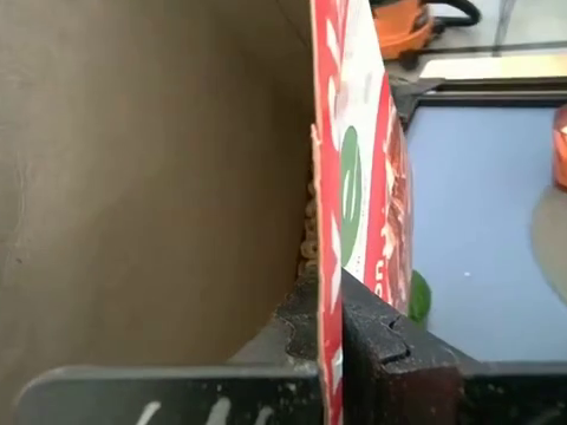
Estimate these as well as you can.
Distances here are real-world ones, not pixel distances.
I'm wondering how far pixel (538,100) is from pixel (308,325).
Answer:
From pixel (308,325) to pixel (538,100) it is 80.8 cm.
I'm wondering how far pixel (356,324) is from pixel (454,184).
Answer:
From pixel (454,184) to pixel (356,324) it is 64.9 cm.
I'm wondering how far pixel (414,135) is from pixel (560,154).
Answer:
From pixel (560,154) to pixel (414,135) it is 28.7 cm.
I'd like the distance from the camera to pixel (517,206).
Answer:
Pixel (517,206) sits 57.4 cm from the camera.
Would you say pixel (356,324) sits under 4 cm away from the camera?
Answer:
No.
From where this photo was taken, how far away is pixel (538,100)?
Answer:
Pixel (538,100) lies at roughly 68.7 cm from the camera.
